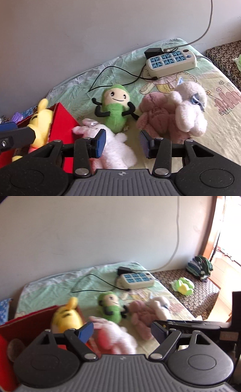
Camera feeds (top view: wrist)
Depth of the white plush @ 115,150 from the viewer?
~24.9 cm

how far is it the cartoon-print bedsheet @ 232,126 to the white power strip @ 171,62
~26.6 cm

Can you tell if the white power strip @ 171,62 is more than 80 cm away from the camera?
no

Distance from the black adapter @ 153,53 to the white plush @ 115,150?
~38.3 cm

How far does the camera sit from the spot at pixel 23,27?
~48.6 cm

How distant is the spot at pixel 43,84 from the spot at pixel 132,162?
~69.6 cm

Would you say the black adapter @ 153,53 lies more than 90 cm from where the camera is?
no

